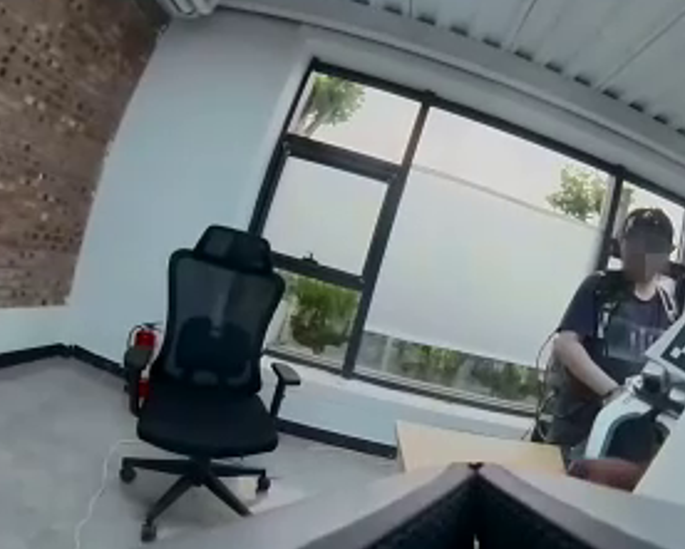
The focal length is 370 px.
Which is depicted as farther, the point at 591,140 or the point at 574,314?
the point at 591,140

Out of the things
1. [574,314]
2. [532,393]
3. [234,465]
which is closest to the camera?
[574,314]

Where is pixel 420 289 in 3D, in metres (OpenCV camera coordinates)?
(0.547, 0.107, 2.640)

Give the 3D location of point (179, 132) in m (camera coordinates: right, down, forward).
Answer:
(-1.168, -0.963, 2.610)

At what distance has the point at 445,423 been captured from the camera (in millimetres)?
2342

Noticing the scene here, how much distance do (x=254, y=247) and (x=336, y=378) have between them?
4.065ft

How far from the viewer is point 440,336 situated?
2.617m

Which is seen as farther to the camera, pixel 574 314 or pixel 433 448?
pixel 574 314

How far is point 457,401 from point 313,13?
2.946 m

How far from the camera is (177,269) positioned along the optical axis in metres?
1.669

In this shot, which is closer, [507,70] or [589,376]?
[589,376]

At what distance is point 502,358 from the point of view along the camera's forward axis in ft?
8.362

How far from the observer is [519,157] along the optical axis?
2580mm

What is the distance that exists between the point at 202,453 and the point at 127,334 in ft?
5.522

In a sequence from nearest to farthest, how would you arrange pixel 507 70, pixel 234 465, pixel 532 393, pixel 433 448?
pixel 433 448
pixel 234 465
pixel 507 70
pixel 532 393

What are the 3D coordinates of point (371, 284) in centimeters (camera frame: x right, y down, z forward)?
(19.3, 6.9, 264.4)

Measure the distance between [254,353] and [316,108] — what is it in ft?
6.305

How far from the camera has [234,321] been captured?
1736 millimetres

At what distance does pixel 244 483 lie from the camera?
1762mm

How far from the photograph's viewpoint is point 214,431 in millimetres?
1361

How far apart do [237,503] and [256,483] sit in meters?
0.359

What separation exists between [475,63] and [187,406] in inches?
100.27

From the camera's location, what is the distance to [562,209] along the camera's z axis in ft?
8.260
